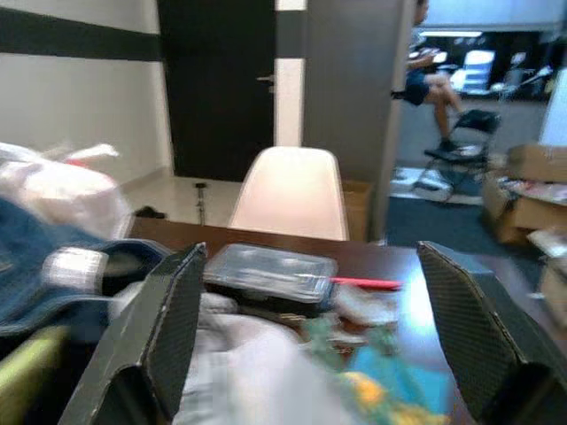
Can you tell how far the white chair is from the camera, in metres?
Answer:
1.015 meters
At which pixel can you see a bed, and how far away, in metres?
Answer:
not visible
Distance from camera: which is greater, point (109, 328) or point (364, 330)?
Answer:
point (364, 330)
